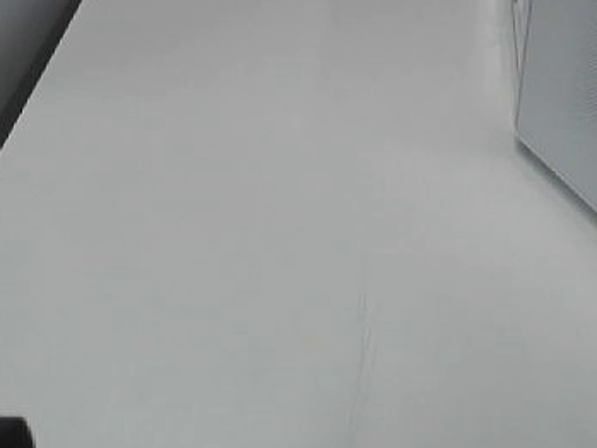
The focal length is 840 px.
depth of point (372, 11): 0.677 m
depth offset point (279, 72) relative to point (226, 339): 0.167 m
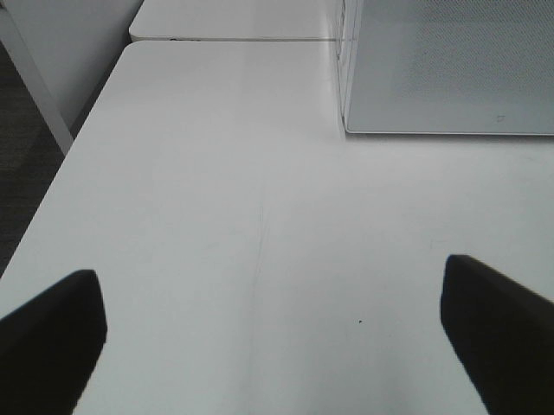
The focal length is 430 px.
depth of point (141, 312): 0.396 m
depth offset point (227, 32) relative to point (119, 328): 0.354 m
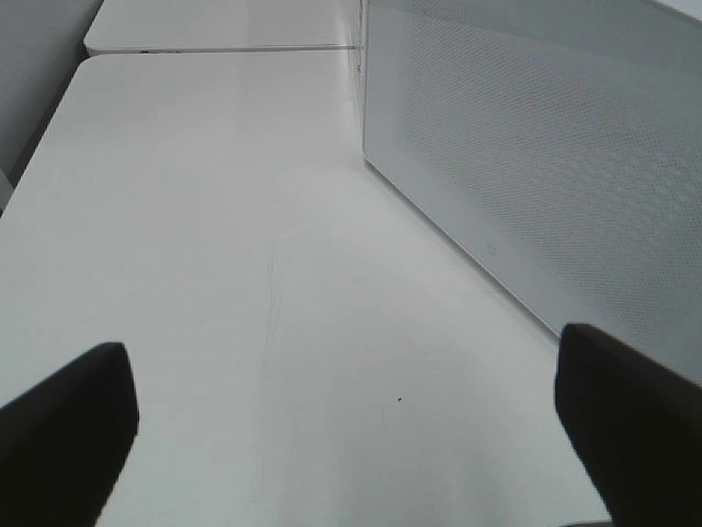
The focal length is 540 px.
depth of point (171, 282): 0.452 m
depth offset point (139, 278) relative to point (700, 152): 0.192 m
